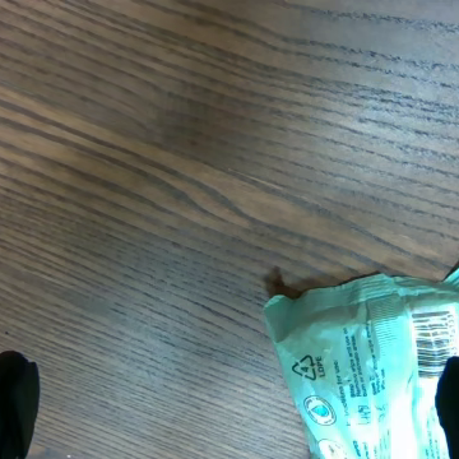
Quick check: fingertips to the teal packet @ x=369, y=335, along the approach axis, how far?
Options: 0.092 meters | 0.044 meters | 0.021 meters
0.044 meters
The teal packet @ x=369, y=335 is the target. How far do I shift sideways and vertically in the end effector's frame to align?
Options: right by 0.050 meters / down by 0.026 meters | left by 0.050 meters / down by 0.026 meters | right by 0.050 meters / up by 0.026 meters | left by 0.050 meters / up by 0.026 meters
right by 0.050 meters / down by 0.026 meters
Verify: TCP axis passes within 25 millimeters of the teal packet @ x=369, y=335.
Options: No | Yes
No
